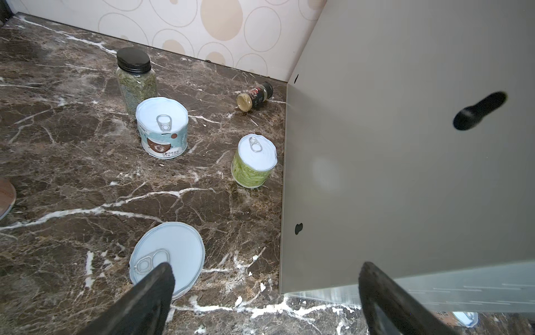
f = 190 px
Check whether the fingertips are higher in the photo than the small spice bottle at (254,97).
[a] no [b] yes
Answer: a
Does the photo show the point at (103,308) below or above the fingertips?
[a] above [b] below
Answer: b
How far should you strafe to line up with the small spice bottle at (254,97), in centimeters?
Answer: left 1.9 centimeters
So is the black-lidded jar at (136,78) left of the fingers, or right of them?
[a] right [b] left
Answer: b
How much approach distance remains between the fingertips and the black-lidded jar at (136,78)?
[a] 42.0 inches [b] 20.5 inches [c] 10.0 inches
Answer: c
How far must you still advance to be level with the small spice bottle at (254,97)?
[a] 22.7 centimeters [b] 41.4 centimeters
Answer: b
